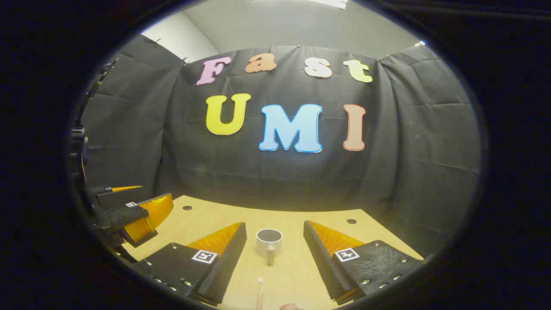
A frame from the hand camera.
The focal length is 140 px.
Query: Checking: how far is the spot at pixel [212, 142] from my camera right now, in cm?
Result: 78.6 centimeters
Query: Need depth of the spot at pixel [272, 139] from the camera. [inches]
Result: 29.9 inches
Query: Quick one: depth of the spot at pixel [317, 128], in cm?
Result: 72.5 centimeters
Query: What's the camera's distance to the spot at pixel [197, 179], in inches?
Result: 31.4 inches
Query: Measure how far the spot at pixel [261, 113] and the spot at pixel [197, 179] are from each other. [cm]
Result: 62.8 centimeters
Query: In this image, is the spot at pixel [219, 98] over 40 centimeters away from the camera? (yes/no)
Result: yes
